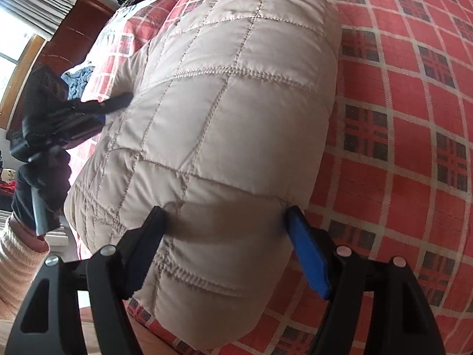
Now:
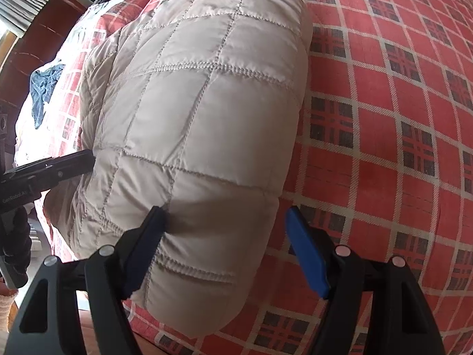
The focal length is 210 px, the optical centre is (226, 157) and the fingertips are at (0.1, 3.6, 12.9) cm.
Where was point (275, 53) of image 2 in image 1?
[296, 56]
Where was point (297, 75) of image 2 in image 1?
[322, 79]
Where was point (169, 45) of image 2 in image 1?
[191, 52]
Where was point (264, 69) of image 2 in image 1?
[284, 73]
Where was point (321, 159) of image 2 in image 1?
[354, 172]
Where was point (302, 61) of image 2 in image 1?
[328, 64]
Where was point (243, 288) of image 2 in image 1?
[258, 301]
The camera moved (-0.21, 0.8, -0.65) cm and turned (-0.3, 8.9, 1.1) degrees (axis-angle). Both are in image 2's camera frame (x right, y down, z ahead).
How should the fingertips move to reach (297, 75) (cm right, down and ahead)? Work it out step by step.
In image 1: (322, 79)
Lens distortion: too large to triangulate
Depth ≈ 13.1 cm
Right of the camera ≈ 4.9 cm
Down from the camera ≈ -5.6 cm
From the fingertips = (right, down, depth) − fingertips = (4.9, -5.6, 13.1) − (0.1, 3.6, 12.9) = (4.8, -9.2, 0.2) cm
Is that point where the fingertips would close? no
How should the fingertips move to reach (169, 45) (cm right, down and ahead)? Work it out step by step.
In image 1: (191, 52)
Lens distortion: too large to triangulate
Depth ≈ 15.2 cm
Right of the camera ≈ -4.7 cm
Down from the camera ≈ -9.2 cm
From the fingertips = (right, down, depth) − fingertips = (-4.7, -9.2, 15.2) − (0.1, 3.6, 12.9) = (-4.8, -12.8, 2.3) cm
Is that point where the fingertips would close? no
